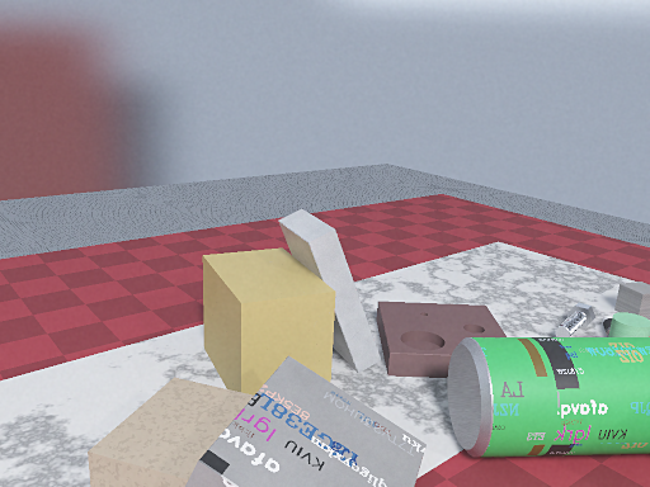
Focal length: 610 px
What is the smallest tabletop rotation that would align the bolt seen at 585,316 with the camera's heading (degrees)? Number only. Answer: 38
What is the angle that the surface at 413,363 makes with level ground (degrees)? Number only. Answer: 90
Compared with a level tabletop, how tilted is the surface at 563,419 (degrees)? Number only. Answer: 80
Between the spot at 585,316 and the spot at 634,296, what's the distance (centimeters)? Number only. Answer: 6.3
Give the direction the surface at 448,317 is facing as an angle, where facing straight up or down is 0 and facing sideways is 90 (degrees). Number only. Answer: 0
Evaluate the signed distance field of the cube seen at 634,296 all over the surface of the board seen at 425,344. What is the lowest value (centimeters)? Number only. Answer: 14.1
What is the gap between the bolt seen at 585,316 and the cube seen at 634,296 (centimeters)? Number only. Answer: 4.9
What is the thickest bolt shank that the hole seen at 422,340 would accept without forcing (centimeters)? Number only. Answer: 3.2
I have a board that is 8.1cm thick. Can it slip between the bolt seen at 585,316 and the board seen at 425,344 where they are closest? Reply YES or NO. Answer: NO
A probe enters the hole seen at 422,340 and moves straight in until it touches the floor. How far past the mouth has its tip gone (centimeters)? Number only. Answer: 0.8
